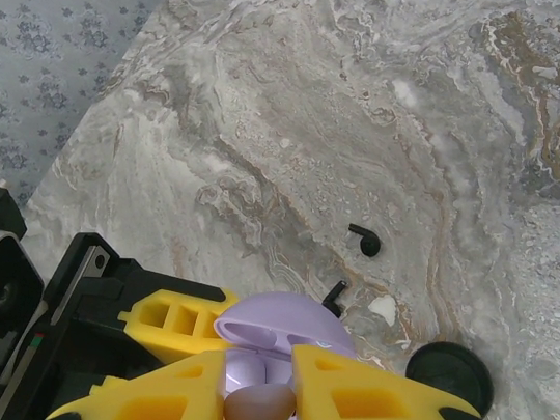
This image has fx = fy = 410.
You point straight at the black round disc at (447, 367) after moving 117mm right and 117mm down.
The approach depth from the fingertips to the black round disc at (447, 367) is about 111mm.
